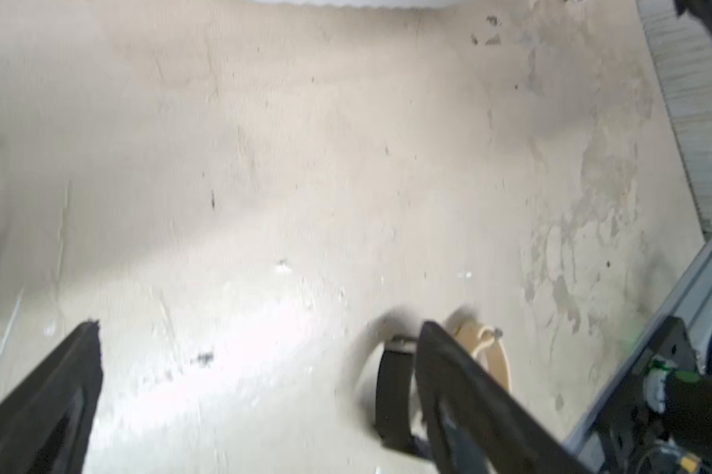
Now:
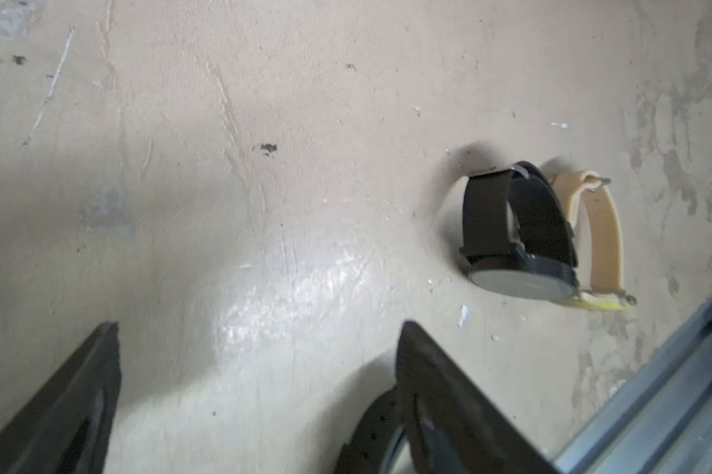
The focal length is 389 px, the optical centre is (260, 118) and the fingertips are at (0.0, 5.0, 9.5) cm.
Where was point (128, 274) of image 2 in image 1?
out of view
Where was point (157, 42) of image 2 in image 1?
[104, 279]
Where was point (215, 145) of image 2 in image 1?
[155, 366]
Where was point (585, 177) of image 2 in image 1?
[482, 334]
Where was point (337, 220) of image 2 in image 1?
[265, 413]
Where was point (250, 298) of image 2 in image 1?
out of view
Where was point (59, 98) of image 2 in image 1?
[9, 354]
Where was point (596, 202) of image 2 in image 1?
[492, 350]
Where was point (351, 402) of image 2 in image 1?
out of view
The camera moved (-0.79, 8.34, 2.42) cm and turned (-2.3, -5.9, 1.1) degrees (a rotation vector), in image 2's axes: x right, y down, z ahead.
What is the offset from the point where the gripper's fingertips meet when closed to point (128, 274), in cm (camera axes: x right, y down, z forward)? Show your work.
Same point in image 1: out of view, so can't triangulate
Depth ~ 13.0 cm
Right of the camera ~ -4.4 cm
Down from the camera ~ 4.9 cm
From the fingertips = (right, down, depth) - fingertips = (-4.4, 4.9, 13.0) - (0.0, 5.0, 9.5) = (-4.4, -0.1, 3.5) cm
If I closed now, would that point be between the fingertips? no
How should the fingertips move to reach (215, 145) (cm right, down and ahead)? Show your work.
Same point in image 1: (155, 366)
Lens distortion: small
Corrected for the turn = (155, 366) rotated by (2.3, 5.9, -1.1) degrees = (203, 341)
Shift in y = 341 - 145 = 196 px
Pixels from centre = 341 - 118 = 223 px
Depth = (focal length * move down - pixels from centre * move ahead) / shift = (389 * 8.34 - 223 * 2.42) / 196 = (3244.26 - 539.66) / 196 = 2704.6 / 196 = 13.8 cm
Right of the camera = (x - centre x) * depth / focal length = (215 - 260) * 13.8 / 389 = -1.6 cm
Down from the camera = (y - centre y) * depth / focal length = (145 - 118) * 13.8 / 389 = 1.0 cm
From the fingertips = (right, down, depth) - fingertips = (-1.6, 1.0, 13.8) - (0.0, 5.0, 9.5) = (-1.6, -4.0, 4.3) cm
If I closed now, would that point be between the fingertips? no
